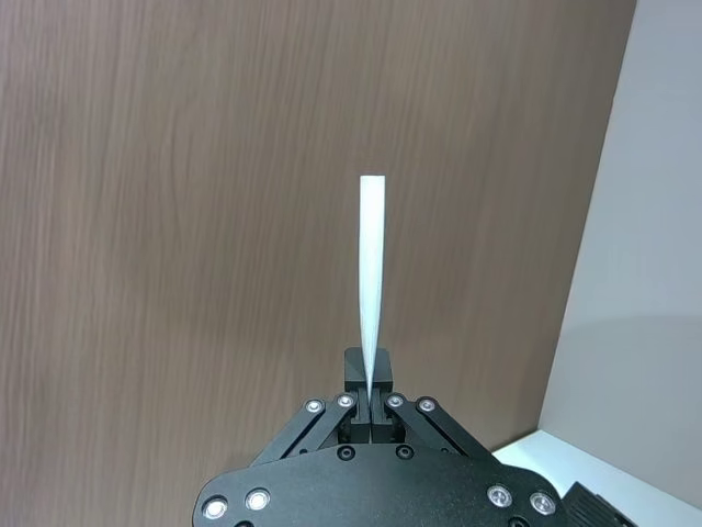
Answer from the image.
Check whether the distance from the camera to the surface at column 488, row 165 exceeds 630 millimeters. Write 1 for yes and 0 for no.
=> 0
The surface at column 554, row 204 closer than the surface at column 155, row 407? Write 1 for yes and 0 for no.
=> 0
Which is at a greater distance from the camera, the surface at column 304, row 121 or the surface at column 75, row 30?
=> the surface at column 304, row 121
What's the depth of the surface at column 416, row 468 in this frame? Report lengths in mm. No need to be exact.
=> about 94 millimeters
